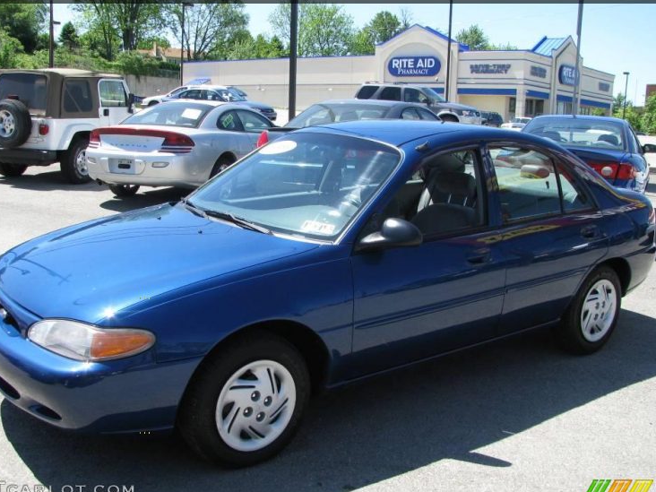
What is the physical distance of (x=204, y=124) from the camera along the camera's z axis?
394 inches

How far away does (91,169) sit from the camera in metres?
9.62

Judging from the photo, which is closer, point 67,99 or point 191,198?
point 191,198

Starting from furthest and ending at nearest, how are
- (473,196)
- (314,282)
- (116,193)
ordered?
1. (116,193)
2. (473,196)
3. (314,282)

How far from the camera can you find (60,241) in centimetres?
374

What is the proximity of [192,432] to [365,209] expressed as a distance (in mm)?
1425

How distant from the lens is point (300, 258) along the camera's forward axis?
3354 mm

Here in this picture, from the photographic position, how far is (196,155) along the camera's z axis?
9529 mm

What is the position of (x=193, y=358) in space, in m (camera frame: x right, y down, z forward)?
(-0.58, 0.48, 2.94)

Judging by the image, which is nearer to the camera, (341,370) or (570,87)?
(341,370)

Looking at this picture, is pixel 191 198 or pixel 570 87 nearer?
pixel 191 198

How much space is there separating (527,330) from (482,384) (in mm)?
463

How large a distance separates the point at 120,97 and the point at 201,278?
11037mm

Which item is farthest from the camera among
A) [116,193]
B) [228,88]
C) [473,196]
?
[228,88]

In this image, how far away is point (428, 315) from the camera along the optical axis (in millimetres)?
3809

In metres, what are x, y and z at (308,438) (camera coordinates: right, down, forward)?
(-0.10, 1.01, 3.60)

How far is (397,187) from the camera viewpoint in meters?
3.78

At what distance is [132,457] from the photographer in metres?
3.30

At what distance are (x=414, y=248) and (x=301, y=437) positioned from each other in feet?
3.84

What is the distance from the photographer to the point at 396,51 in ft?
170

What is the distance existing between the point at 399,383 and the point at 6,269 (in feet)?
7.84

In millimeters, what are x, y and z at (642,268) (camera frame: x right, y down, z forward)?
(2385, 171, 5272)

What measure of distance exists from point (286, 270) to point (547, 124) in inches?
304
